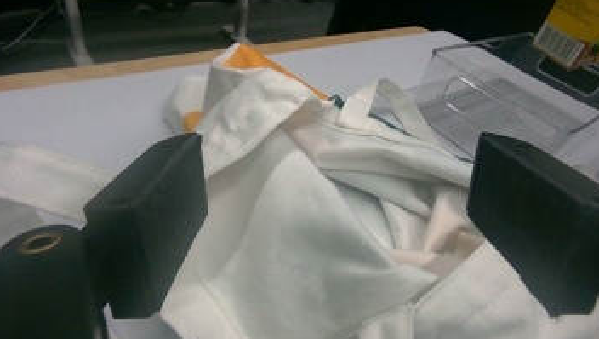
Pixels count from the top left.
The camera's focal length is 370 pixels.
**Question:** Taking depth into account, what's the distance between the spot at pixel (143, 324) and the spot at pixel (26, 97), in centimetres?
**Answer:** 24.8 centimetres

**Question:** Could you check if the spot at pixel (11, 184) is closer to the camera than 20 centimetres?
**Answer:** Yes

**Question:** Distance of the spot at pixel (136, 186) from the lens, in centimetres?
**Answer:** 7.6 centimetres

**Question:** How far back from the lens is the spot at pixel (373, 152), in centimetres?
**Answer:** 28.9 centimetres

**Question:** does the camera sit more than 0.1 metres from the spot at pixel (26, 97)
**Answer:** Yes

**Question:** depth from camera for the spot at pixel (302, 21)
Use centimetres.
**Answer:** 245.0 centimetres

